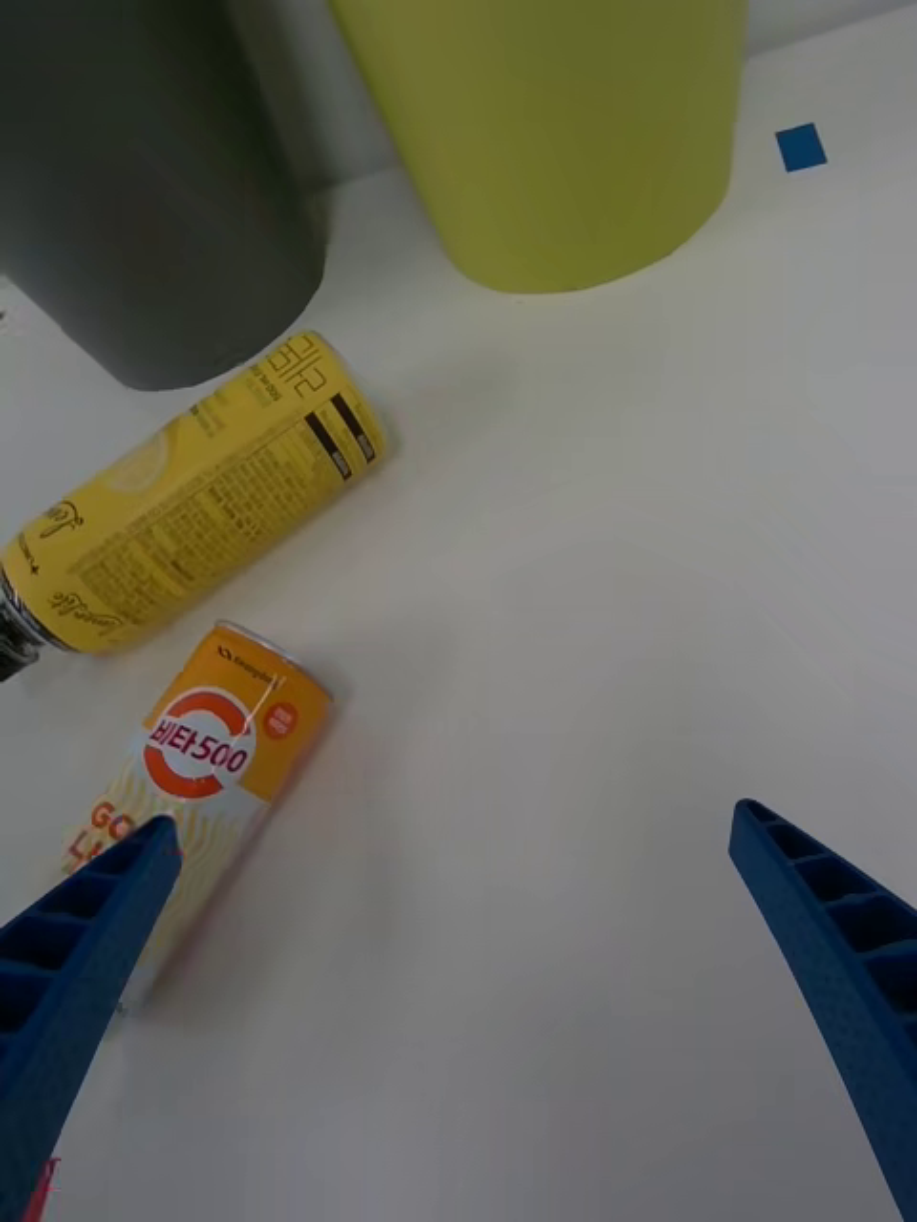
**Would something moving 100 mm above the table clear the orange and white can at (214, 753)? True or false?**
True.

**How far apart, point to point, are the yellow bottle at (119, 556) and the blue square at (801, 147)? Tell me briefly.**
It's about 386 mm.

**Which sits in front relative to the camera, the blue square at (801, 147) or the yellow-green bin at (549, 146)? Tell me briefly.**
The yellow-green bin sits closer.

